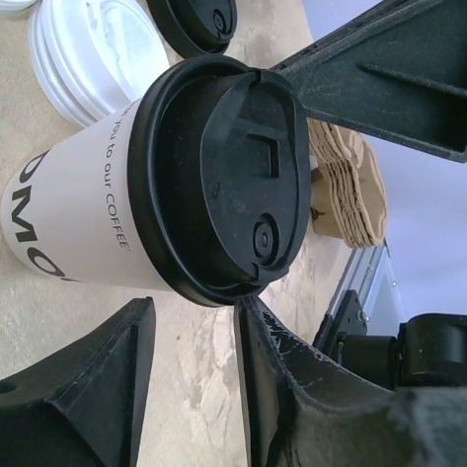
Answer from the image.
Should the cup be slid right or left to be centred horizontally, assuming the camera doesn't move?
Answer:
right
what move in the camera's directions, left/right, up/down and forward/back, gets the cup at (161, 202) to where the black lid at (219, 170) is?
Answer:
0.7 inches to the right / 0.4 inches up / 0.1 inches forward
